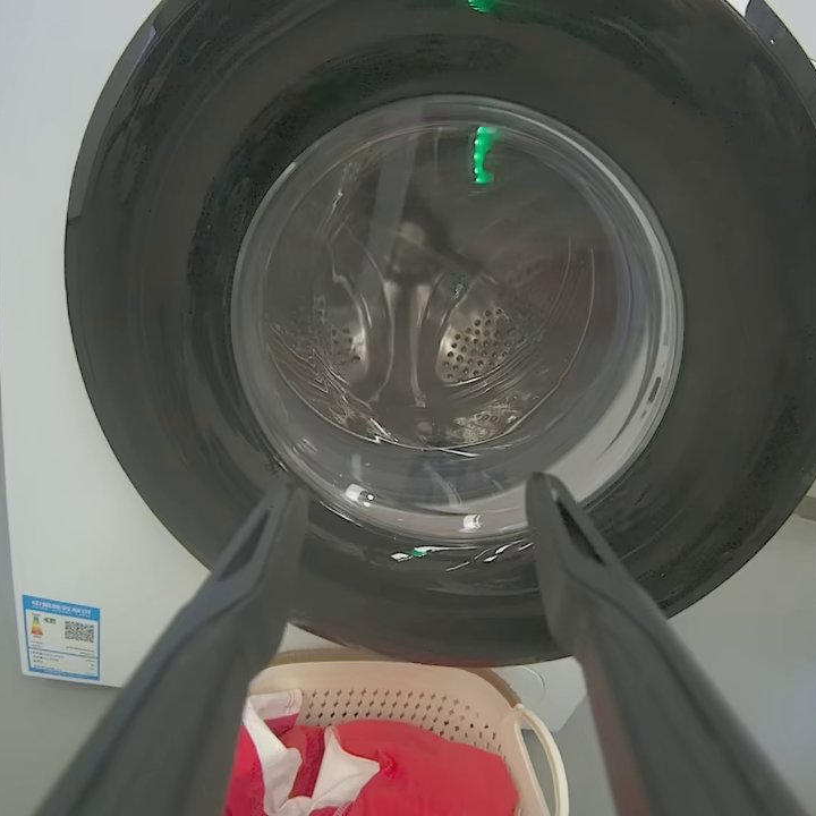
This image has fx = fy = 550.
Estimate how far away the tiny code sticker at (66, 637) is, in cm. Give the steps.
Real span ≈ 6.5 cm
Edge pixels: (25, 637), (99, 638)
Span in pixels = √((99 − 25)² + (638 − 637)²) = 74 px
Depth = focal length × real span ÷ span in pixels = 550 × 6.5 ÷ 74 = 48.3 cm
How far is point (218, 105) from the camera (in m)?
0.281
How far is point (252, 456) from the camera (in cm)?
38.8
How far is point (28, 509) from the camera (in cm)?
41.0
